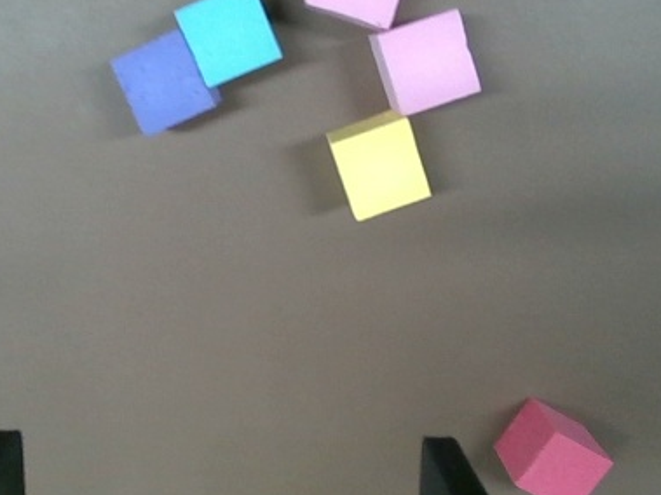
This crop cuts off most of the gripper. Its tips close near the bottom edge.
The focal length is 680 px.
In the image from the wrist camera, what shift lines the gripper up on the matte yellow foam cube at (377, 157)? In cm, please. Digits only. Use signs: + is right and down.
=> [+9.4, -7.6]
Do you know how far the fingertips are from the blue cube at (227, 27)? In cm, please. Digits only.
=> 37.9
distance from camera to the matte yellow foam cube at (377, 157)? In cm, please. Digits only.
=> 50.7
